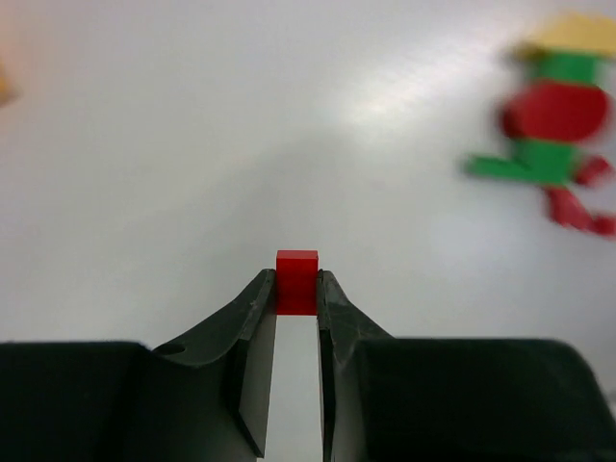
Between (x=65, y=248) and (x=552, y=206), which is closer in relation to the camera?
(x=552, y=206)

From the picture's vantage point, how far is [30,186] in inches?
12.29

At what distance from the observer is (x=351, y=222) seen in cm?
30.3

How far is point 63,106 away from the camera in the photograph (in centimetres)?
29.5

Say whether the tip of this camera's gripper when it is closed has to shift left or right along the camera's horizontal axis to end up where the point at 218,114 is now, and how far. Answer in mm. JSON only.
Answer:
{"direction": "left", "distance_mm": 65}

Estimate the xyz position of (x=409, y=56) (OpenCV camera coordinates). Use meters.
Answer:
(0.072, -0.130, 0.270)

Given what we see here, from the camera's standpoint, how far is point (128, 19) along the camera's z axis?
0.276 meters

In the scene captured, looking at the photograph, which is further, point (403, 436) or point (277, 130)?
point (277, 130)

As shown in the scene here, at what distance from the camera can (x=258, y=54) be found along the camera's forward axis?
0.907ft

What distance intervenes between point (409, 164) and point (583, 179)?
0.127 meters

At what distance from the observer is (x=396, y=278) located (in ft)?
1.023

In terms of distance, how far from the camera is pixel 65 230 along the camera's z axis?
1.049 ft

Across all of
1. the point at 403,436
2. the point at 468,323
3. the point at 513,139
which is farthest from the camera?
the point at 468,323

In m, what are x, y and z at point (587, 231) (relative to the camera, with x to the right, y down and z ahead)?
(0.215, -0.004, 0.289)

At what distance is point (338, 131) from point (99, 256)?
0.229 m

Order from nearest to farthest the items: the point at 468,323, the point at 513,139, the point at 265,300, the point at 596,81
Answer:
the point at 265,300 → the point at 596,81 → the point at 513,139 → the point at 468,323

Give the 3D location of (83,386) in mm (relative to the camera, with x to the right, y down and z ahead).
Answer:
(-19, 13, 32)

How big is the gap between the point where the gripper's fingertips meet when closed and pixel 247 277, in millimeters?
177

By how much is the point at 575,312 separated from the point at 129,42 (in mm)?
414

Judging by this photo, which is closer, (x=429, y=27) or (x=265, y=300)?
(x=265, y=300)

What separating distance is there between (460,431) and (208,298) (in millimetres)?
317

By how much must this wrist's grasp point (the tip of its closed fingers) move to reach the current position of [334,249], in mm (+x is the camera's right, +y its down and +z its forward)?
(25, -5, 160)

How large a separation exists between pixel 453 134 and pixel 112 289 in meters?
0.313

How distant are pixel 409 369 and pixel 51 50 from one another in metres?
0.361

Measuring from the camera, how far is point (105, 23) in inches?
10.95

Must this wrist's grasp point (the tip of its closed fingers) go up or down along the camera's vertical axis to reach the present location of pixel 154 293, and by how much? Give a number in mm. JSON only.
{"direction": "down", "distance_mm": 33}

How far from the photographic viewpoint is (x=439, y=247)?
303 mm
